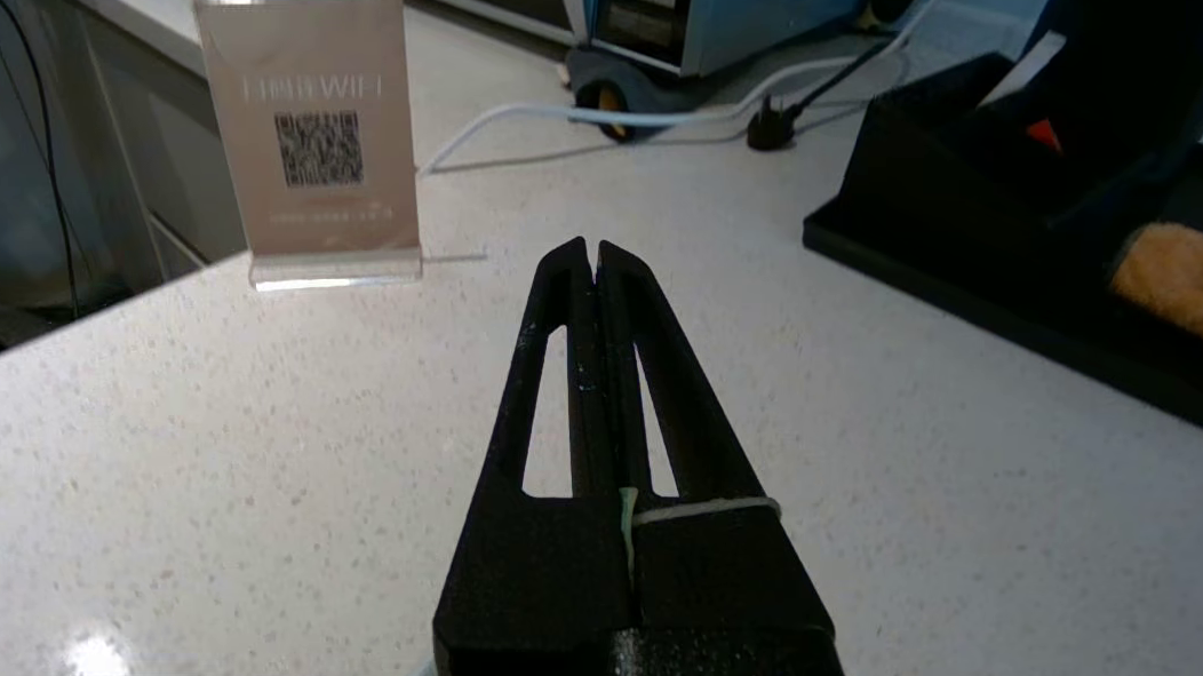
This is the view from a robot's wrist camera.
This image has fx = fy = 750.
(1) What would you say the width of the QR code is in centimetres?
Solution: 4.2 cm
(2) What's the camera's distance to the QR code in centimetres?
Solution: 40.1 cm
